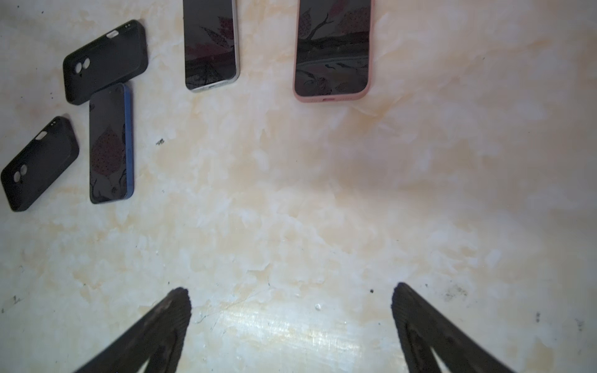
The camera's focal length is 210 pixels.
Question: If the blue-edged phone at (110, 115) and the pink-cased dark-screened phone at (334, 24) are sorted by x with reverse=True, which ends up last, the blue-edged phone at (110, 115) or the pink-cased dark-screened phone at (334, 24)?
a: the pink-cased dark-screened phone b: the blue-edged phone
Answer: b: the blue-edged phone

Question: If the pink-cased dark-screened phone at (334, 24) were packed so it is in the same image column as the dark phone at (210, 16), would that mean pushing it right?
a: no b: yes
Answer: a: no

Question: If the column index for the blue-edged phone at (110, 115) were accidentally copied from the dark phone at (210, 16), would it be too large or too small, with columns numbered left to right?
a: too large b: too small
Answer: a: too large

